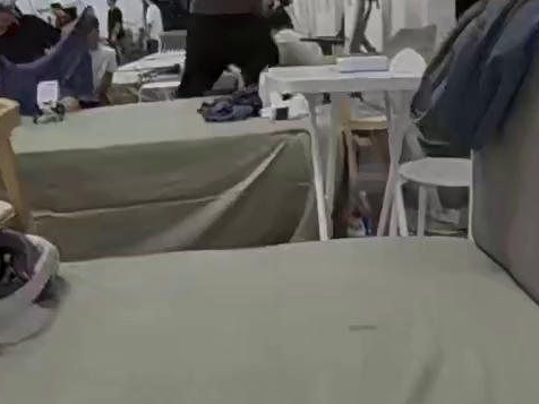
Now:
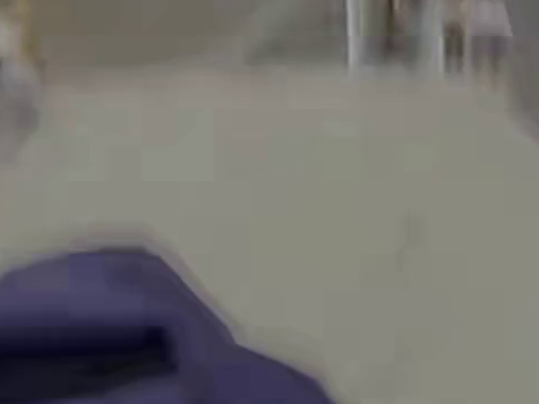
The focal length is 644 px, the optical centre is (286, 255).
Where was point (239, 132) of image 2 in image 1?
[250, 300]
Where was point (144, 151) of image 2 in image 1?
[167, 320]
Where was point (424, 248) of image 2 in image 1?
[438, 386]
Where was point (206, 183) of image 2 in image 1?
[235, 347]
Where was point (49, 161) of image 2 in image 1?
[79, 331]
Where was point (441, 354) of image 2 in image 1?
out of view
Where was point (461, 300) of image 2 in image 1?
out of view
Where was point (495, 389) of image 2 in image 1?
out of view
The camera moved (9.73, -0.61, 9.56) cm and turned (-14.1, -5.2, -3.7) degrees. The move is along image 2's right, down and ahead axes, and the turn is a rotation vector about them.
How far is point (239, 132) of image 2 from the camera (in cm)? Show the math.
Same point in image 1: (250, 300)
Lens distortion: small
Without the rotation = (250, 300) rotated by (14.1, 5.2, 3.7) degrees = (311, 140)
Disparity in x = 311 − 239 = 72 px
Pixels from centre = 311 − 286 = 25 px
Depth = (focal length × move right − pixels from centre × move ahead) ÷ disparity = (644 × 9.73 − 25 × 9.56) ÷ 72 = (6266.12 − 239) ÷ 72 = 6027.12 ÷ 72 = 83.7 cm
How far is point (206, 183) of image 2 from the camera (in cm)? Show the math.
Same point in image 1: (235, 347)
Lens distortion: small
Without the rotation = (235, 347) rotated by (14.1, 5.2, 3.7) degrees = (293, 186)
Disparity in x = 293 − 206 = 87 px
Pixels from centre = 293 − 286 = 7 px
Depth = (focal length × move right − pixels from centre × move ahead) ÷ disparity = (644 × 9.73 − 7 × 9.56) ÷ 87 = (6266.12 − 66.92) ÷ 87 = 6199.2 ÷ 87 = 71.3 cm
